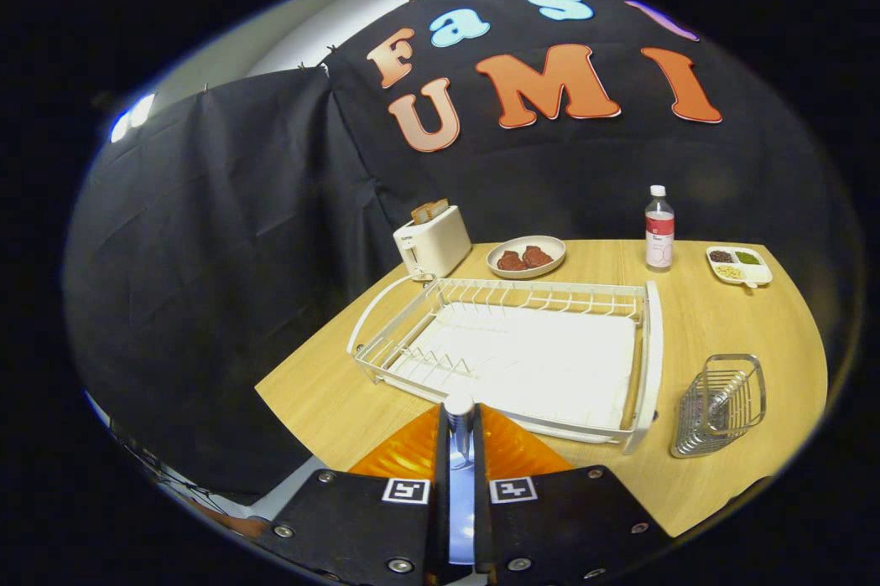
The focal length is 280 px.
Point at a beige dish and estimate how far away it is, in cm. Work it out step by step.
Location: (556, 248)
Edge pixels: (486, 263), (565, 252)
Apparent span = sqrt((565 - 486)**2 + (263 - 252)**2) = 80 px
Real span ~ 19.6 cm
Depth = focal length * real span / apparent span = 280 * 19.6 / 80 = 68.6 cm
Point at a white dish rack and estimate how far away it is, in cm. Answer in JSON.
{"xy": [650, 351], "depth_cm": 18.5}
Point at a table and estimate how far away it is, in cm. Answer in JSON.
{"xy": [316, 393], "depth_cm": 43.1}
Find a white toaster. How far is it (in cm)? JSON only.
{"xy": [432, 241], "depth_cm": 63.4}
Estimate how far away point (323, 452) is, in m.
0.30
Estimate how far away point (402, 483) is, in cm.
6.5
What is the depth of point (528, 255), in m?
0.64
